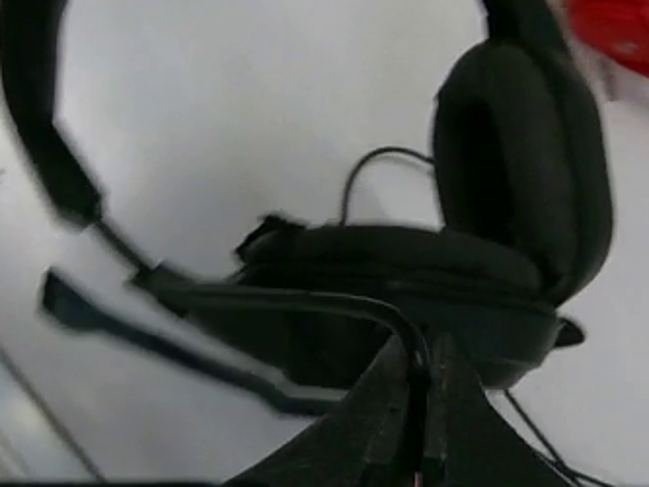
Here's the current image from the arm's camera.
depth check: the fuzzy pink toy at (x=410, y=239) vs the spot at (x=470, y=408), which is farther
fuzzy pink toy not visible
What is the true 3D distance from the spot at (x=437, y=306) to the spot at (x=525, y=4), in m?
about 0.11 m
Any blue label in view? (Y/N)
N
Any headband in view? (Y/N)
Y
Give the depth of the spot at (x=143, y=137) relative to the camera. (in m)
about 0.42 m
